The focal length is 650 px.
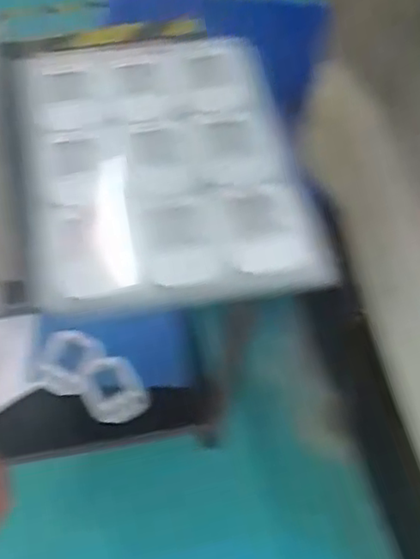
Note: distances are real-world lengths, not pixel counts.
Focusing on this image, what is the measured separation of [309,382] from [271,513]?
0.245 m

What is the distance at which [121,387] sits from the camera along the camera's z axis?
1230 millimetres

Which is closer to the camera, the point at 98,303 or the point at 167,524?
the point at 98,303

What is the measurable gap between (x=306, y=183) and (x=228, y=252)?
18.0 cm

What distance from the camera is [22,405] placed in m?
1.182

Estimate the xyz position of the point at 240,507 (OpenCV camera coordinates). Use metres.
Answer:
(0.054, 0.413, 1.199)

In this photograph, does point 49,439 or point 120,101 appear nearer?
point 120,101

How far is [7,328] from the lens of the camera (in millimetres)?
1113

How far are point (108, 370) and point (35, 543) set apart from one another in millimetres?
328

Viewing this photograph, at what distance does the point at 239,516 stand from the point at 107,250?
0.674m

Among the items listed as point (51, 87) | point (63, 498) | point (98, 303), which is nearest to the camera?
point (98, 303)

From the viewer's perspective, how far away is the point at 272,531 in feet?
3.913

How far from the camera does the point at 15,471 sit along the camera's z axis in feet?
3.775

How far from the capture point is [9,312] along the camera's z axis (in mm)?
722

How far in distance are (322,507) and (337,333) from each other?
31.5 centimetres

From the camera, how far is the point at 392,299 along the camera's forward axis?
771 mm

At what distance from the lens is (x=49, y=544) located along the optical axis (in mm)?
1142

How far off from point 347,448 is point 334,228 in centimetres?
53.1

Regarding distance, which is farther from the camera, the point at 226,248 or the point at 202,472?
the point at 202,472

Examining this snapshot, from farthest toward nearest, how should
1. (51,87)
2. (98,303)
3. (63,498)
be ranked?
(63,498)
(51,87)
(98,303)

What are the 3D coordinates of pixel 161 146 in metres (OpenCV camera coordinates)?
(-0.064, -0.174, 0.831)

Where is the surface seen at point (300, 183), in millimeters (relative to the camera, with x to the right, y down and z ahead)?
(115, -125, 842)

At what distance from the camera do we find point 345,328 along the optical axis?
1.155 meters
